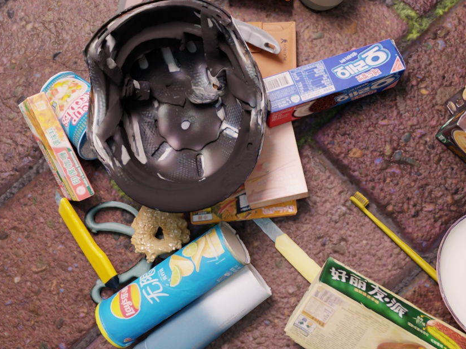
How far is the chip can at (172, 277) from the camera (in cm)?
69.8
